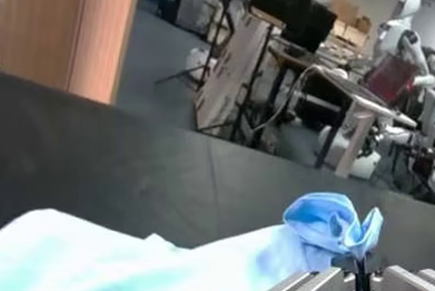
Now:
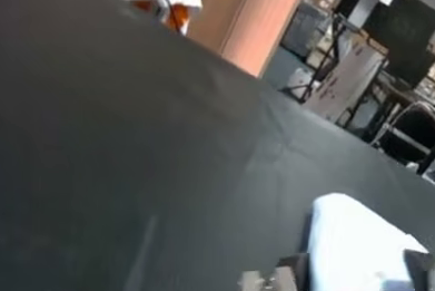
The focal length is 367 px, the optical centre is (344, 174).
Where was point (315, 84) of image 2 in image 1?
[212, 62]
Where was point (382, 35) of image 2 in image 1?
[262, 1]
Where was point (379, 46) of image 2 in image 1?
[263, 13]
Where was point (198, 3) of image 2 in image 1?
out of view
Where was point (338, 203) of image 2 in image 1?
[38, 216]
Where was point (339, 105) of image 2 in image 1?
[235, 82]
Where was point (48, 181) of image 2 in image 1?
out of view
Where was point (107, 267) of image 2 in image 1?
out of view
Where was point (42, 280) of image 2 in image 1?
out of view
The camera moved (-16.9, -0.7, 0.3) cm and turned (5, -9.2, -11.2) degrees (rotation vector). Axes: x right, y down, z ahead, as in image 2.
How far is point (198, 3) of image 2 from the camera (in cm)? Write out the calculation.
Same point in image 1: out of view, so can't triangulate
Estimated depth ≈ 97.8 cm
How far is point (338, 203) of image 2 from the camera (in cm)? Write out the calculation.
Same point in image 1: (38, 216)
Lens distortion: too large to triangulate
Estimated depth ≈ 27.7 cm
